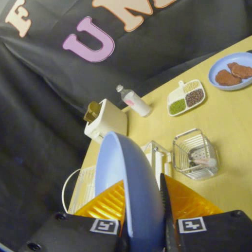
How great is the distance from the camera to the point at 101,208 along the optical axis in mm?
92

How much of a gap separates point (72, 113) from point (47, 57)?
50.1cm

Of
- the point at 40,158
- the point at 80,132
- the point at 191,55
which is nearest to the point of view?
the point at 191,55

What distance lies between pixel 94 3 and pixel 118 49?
1.199 ft

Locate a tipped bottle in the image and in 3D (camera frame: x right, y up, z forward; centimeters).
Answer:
(135, 100), at (3.8, 11.8, 65.0)

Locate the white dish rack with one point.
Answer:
(158, 157)

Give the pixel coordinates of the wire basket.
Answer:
(196, 154)

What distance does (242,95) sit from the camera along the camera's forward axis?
0.370 meters

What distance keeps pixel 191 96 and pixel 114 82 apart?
62.1 centimetres

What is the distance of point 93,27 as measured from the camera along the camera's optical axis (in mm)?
723

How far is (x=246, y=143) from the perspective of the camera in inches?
11.46

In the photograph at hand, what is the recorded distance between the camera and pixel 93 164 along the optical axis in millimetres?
774

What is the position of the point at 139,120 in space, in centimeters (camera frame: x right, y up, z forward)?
(6.2, 2.9, 71.6)

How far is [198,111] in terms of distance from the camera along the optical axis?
18.72 inches

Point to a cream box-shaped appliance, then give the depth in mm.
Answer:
[105, 121], 650 mm

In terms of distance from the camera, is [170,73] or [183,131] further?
[170,73]

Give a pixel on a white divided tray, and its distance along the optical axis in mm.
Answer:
[186, 97], 542 mm

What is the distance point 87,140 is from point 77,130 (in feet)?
0.352

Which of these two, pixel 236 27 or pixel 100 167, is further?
pixel 236 27

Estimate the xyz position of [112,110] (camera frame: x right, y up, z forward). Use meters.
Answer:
(-0.065, 0.079, 0.725)

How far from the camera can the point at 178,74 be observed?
2.852ft

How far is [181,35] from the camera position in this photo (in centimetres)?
65.4
